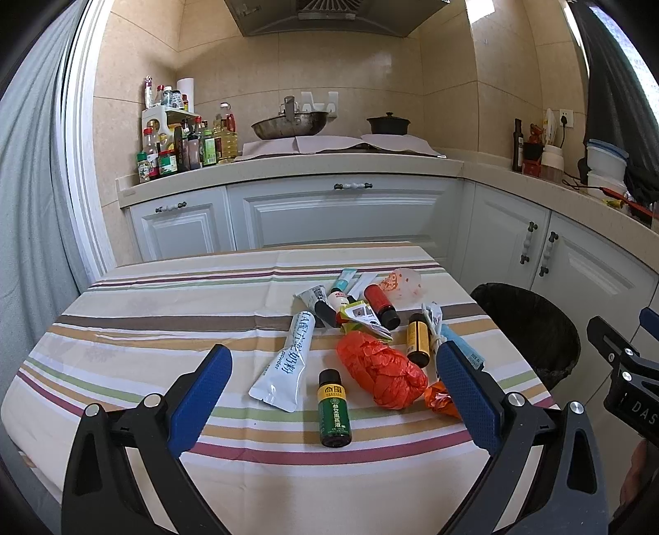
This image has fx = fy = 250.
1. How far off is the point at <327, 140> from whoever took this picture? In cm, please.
76.0 cm from the camera.
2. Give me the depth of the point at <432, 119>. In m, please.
Roughly 1.049 m.
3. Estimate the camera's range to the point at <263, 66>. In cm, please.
Roughly 91.0 cm from the viewpoint.
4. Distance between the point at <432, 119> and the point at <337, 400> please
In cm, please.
That's roughly 135.8 cm.
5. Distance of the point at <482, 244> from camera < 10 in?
No.
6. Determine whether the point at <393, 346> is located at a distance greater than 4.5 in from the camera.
Yes.
